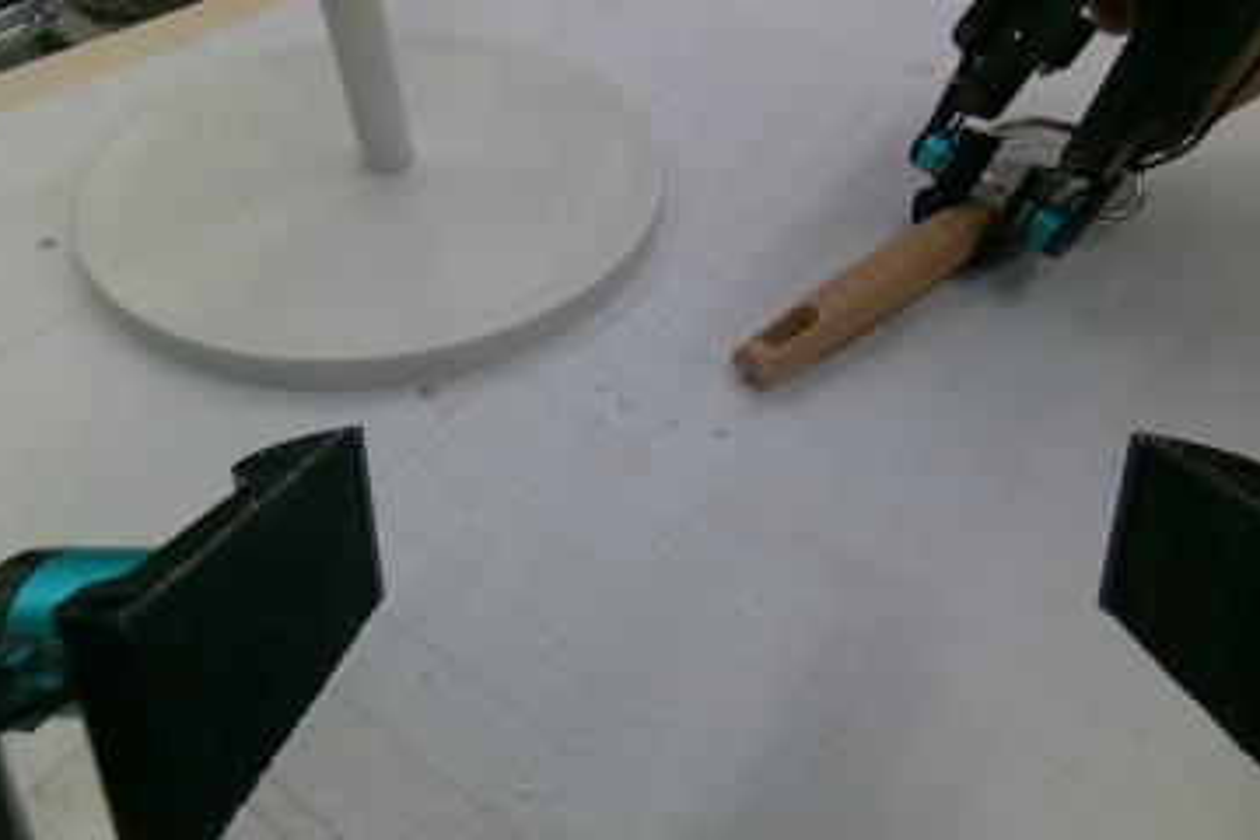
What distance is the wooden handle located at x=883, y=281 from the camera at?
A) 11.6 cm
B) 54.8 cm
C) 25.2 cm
C
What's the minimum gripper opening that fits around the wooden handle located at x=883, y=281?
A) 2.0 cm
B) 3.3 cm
A
